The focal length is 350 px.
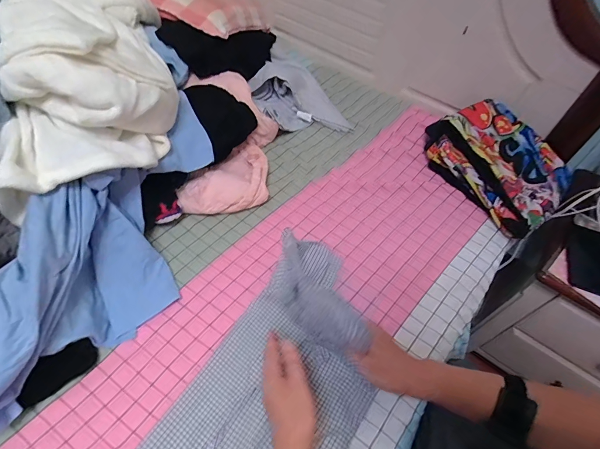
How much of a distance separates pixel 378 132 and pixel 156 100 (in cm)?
57.9

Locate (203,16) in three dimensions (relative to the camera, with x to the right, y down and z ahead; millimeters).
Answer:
(-238, -511, 854)

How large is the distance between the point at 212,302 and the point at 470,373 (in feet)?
1.409

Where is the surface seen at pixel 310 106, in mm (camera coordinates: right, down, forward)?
(28, -323, 952)

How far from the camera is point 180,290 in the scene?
652 millimetres

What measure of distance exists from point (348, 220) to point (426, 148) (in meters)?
0.293

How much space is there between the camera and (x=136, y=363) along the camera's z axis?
0.573m

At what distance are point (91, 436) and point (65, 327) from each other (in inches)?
6.43

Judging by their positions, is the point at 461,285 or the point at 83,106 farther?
the point at 461,285

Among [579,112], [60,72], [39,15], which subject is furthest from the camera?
[579,112]

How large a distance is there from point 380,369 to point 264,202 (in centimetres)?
44.5

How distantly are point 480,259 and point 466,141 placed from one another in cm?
27.0

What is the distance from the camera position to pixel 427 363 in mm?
446

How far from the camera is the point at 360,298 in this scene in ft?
2.123

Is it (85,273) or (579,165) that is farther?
(579,165)

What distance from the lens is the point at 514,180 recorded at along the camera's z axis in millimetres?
752

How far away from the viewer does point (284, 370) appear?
0.444 metres

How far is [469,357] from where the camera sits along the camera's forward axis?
1115 mm

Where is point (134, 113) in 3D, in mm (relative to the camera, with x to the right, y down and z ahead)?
(-267, -181, 563)

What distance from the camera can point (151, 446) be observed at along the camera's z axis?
493 millimetres

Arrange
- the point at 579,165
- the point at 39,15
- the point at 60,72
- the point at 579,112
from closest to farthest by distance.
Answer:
1. the point at 60,72
2. the point at 39,15
3. the point at 579,112
4. the point at 579,165

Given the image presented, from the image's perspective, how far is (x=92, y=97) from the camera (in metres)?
0.514

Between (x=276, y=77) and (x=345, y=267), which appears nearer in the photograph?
(x=345, y=267)
